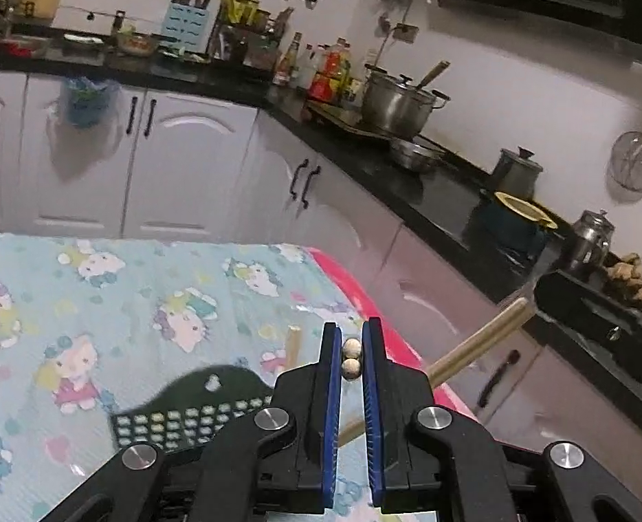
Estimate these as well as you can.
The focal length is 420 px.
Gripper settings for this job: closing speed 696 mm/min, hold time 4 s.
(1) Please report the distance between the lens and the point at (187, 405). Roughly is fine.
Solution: 13 inches.
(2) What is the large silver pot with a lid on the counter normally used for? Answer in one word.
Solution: Cooking
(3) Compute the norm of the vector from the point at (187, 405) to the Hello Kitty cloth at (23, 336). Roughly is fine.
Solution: 11 inches.
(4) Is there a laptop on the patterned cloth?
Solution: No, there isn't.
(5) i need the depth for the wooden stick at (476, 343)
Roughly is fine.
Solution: 7 inches.
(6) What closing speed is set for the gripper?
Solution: 696 mm/min
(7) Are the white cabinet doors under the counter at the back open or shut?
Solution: The white cabinet doors are shut.
